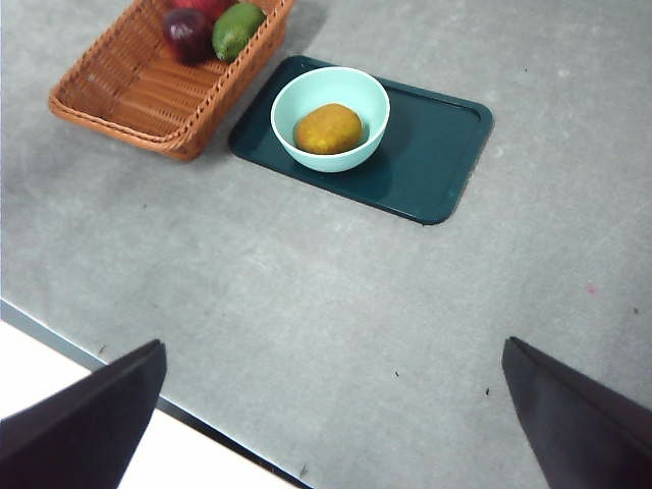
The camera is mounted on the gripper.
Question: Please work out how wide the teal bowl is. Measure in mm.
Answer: 116 mm

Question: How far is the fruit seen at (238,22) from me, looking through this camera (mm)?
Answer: 539 mm

